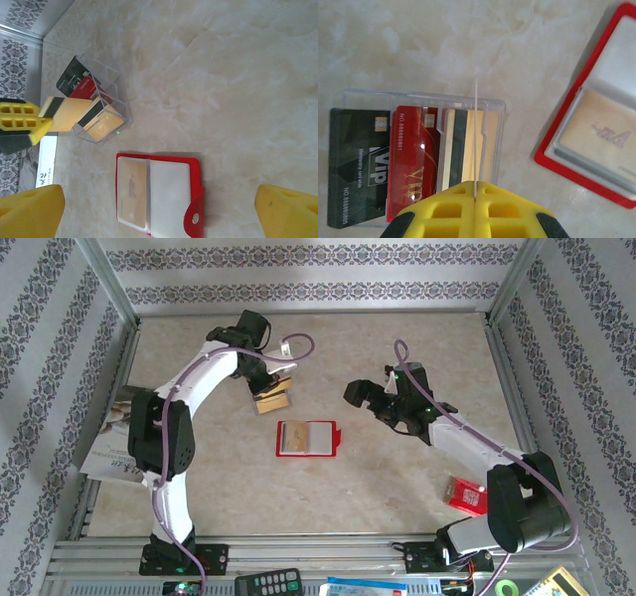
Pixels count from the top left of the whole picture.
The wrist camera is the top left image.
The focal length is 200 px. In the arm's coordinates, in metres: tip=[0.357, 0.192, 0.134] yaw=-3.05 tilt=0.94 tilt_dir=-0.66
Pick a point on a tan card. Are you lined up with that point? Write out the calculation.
Tan card: pixel (133, 191)
Spot straight below the gripper: (253, 171)
Error right in the picture ≈ -0.157 m
Error up in the picture ≈ -0.038 m
Picture right, in the arm's axes = (cos(yaw), sin(yaw)) = (cos(-3.05), sin(-3.05)) = (-0.996, -0.091)
Picture up, in the arm's axes = (-sin(yaw), cos(yaw)) = (0.091, -0.996)
Move = error right * picture right + error up * picture up = -0.157 * (-0.996, -0.091) + (-0.038) * (0.091, -0.996) = (0.153, 0.052) m
Goal = tip + move = (0.357, 0.192) + (0.153, 0.052) = (0.510, 0.244) m
Distance to move = sqrt(0.153^2 + 0.052^2) = 0.162 m
Lined up (within 0.02 m)? 0.162 >= 0.02, so no
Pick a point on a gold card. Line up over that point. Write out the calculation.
Gold card: pixel (75, 112)
Spot straight below the gripper: (253, 171)
Error right in the picture ≈ -0.208 m
Error up in the picture ≈ 0.071 m
Picture right, in the arm's axes = (cos(yaw), sin(yaw)) = (cos(-3.05), sin(-3.05)) = (-0.996, -0.091)
Picture up, in the arm's axes = (-sin(yaw), cos(yaw)) = (0.091, -0.996)
Move = error right * picture right + error up * picture up = -0.208 * (-0.996, -0.091) + 0.071 * (0.091, -0.996) = (0.214, -0.052) m
Goal = tip + move = (0.357, 0.192) + (0.214, -0.052) = (0.571, 0.140) m
Distance to move = sqrt(0.214^2 + (-0.052)^2) = 0.220 m
Already lined up (within 0.02 m)? 0.220 >= 0.02, so no
